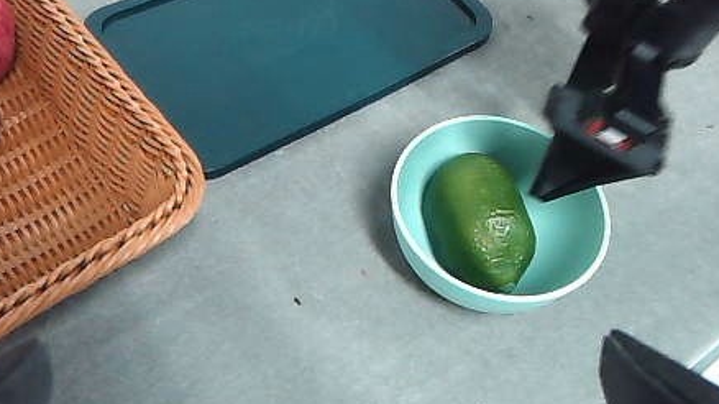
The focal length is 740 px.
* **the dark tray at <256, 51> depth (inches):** 20.7
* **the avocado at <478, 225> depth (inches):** 16.1
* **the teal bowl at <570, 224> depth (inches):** 16.8
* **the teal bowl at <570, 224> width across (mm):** 117
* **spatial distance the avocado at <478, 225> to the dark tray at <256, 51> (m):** 0.211
